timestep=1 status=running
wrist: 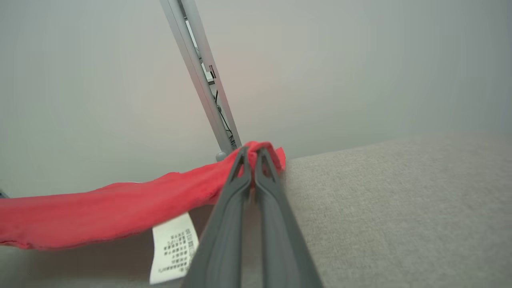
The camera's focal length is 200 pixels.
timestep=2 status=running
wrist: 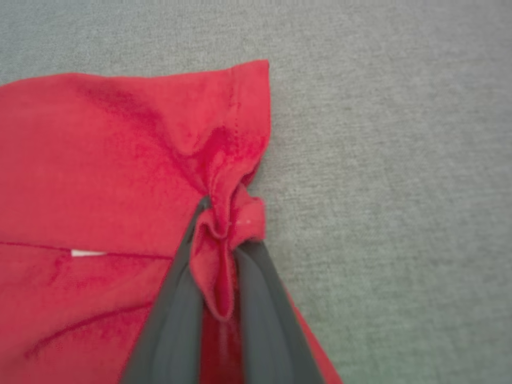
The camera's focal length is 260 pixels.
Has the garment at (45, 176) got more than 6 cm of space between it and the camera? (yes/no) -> Yes
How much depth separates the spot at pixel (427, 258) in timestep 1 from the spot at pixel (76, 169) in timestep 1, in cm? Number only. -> 55.4
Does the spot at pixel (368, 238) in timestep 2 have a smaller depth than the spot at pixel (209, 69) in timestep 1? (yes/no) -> Yes
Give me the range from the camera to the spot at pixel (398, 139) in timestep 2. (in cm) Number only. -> 11.4
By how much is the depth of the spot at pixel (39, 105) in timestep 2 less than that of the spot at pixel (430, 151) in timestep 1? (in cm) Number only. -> 15.0
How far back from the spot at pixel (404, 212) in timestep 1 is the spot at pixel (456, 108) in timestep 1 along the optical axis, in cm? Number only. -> 34.7
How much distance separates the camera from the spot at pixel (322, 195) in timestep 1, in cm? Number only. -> 23.2
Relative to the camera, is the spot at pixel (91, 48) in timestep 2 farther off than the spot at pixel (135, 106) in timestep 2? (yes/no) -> Yes
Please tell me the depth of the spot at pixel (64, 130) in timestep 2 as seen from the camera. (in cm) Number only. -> 10.2
